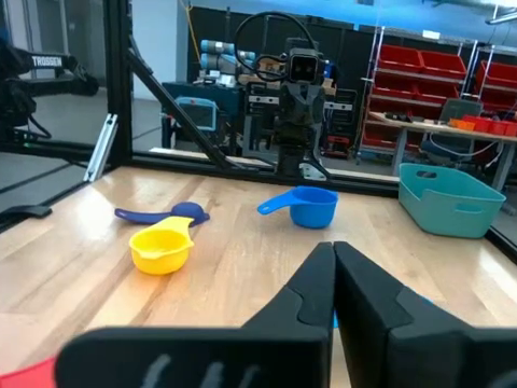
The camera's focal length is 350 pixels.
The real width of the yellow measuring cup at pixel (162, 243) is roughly 0.068 meters.
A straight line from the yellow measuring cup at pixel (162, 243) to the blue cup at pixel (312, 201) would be 0.258 meters long.
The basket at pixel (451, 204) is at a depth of 0.566 meters.
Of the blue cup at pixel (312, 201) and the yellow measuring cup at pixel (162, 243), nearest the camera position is the yellow measuring cup.
